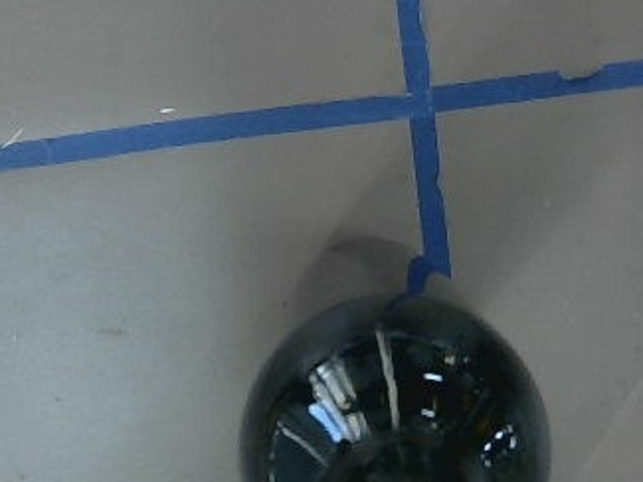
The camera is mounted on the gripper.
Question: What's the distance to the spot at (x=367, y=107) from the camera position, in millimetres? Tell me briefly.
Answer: Roughly 351 millimetres from the viewpoint.

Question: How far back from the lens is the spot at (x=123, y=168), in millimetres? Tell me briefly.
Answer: About 354 millimetres.

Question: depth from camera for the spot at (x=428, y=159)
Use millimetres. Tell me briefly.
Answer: Roughly 353 millimetres from the viewpoint.

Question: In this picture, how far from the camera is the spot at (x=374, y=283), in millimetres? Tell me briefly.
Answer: The spot at (x=374, y=283) sits about 358 millimetres away.

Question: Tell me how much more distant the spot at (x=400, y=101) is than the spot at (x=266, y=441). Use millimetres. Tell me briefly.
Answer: 144 millimetres, approximately.

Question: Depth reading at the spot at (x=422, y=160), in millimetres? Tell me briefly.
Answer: Looks like 353 millimetres.

